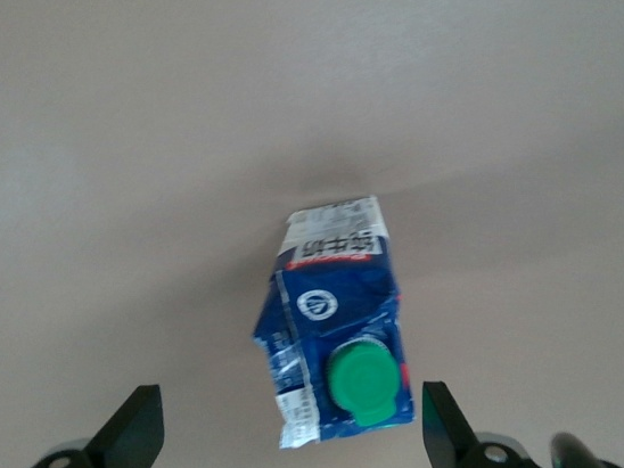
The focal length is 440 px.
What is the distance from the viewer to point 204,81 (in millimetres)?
358

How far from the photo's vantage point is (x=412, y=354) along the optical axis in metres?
0.418

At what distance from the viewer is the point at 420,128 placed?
359mm

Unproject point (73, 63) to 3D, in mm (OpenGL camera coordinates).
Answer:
(-195, 140, -360)

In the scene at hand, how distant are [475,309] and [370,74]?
8.97 inches

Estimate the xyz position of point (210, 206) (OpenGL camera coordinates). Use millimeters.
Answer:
(-89, 24, -388)

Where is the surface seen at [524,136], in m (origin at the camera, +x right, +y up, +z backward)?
(0.174, 0.080, -0.355)

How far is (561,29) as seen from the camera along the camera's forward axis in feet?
1.086

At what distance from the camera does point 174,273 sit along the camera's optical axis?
408 millimetres

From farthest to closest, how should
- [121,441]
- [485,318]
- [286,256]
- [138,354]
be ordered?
[138,354] → [485,318] → [286,256] → [121,441]

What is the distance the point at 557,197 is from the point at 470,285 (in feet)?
0.343

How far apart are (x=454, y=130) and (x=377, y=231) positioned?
0.434 ft

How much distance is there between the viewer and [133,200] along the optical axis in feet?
1.281

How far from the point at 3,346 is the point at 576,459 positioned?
49.8 cm

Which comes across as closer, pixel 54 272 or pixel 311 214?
pixel 311 214

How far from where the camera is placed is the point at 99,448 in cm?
11.6

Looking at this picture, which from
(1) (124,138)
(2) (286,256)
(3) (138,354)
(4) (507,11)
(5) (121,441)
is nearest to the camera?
(5) (121,441)

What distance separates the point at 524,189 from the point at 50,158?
0.408 meters

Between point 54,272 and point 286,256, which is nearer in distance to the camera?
point 286,256

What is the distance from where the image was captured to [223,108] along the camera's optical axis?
0.363 m

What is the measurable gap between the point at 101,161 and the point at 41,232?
0.092 m

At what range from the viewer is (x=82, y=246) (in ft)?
1.329

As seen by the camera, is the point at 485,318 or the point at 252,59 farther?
the point at 485,318
